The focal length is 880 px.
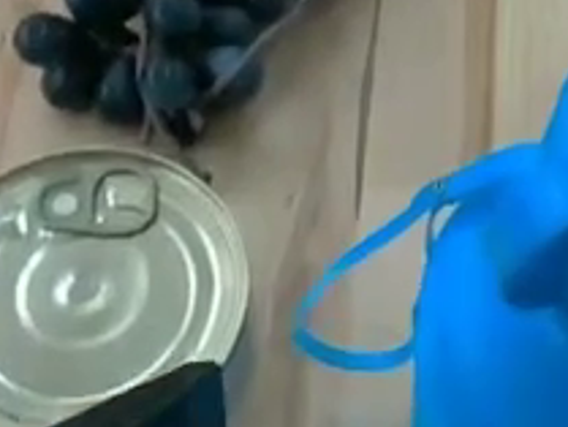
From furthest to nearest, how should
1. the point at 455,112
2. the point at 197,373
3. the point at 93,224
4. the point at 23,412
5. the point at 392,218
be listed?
the point at 455,112, the point at 392,218, the point at 93,224, the point at 23,412, the point at 197,373

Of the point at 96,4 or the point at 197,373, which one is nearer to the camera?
the point at 197,373

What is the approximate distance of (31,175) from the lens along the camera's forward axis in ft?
0.85

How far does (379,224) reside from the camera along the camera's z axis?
288 mm

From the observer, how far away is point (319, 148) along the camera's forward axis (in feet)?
1.00

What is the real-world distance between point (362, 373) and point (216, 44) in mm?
113

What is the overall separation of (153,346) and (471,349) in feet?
0.39

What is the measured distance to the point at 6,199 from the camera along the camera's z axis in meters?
0.26

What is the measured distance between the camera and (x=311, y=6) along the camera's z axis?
1.093 ft

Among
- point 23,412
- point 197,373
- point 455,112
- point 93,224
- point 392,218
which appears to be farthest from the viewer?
point 455,112

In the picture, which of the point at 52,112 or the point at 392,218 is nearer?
the point at 392,218

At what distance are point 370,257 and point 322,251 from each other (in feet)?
0.05

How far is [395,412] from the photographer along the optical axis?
258 millimetres

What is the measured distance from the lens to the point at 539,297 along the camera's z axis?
0.343 ft

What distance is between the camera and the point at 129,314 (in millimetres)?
239

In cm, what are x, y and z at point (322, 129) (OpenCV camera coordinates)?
(1.4, -2.9, 30.7)

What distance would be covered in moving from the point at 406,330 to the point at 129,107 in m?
0.12

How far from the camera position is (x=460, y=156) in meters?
0.30

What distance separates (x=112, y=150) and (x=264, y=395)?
3.25 inches

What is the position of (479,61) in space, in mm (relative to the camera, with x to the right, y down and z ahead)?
(71, -56, 316)

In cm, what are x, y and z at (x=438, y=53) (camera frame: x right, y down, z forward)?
(5.7, -5.8, 31.9)

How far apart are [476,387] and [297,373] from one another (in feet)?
0.46

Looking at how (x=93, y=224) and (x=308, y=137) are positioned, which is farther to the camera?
(x=308, y=137)
